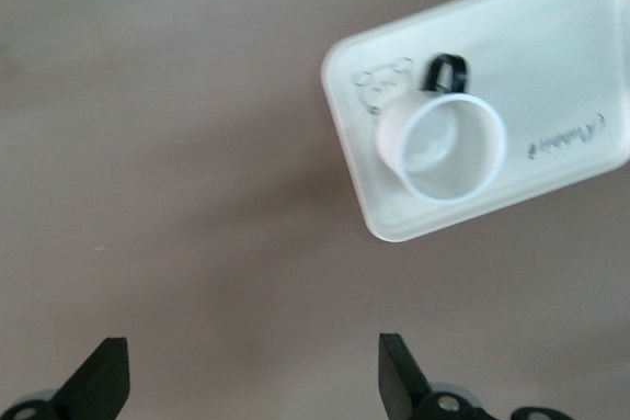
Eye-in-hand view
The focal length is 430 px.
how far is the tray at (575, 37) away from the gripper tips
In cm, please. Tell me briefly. 44.8 cm away.
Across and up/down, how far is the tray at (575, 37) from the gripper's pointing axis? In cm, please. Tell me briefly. You'd move 30.2 cm to the right and 18.5 cm up.
